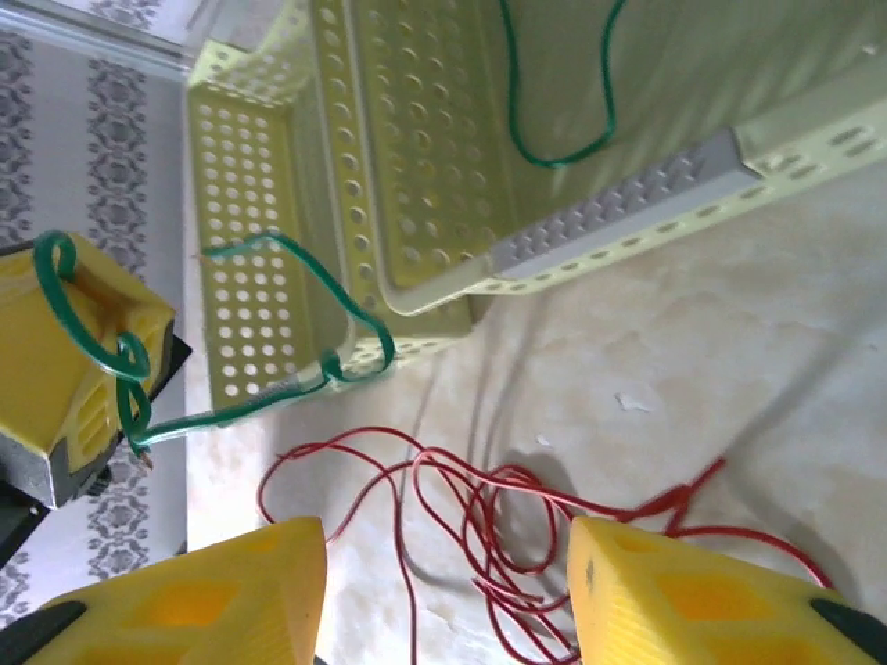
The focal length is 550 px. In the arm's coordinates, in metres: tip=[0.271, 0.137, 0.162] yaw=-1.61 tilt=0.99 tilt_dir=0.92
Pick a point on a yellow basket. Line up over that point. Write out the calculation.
Yellow basket: at (275, 166)
Spot straight below the gripper: (781, 452)
Gap right in the picture ≈ -0.378 m
Gap up in the picture ≈ 0.204 m
Picture right, in the arm's axes = (cos(yaw), sin(yaw)) = (cos(-1.61), sin(-1.61)) = (-0.039, -0.999)
Picture up, in the arm's axes = (-sin(yaw), cos(yaw)) = (0.999, -0.039)
Move = gap right × picture right + gap up × picture up = -0.378 × (-0.039, -0.999) + 0.204 × (0.999, -0.039) = (0.219, 0.370) m
New position = tip + move = (0.271, 0.137) + (0.219, 0.370) = (0.490, 0.507) m
Length of the move = √(0.219² + 0.370²) = 0.430 m
Lined up already (within 0.02 m)? 0.430 ≥ 0.02, so no
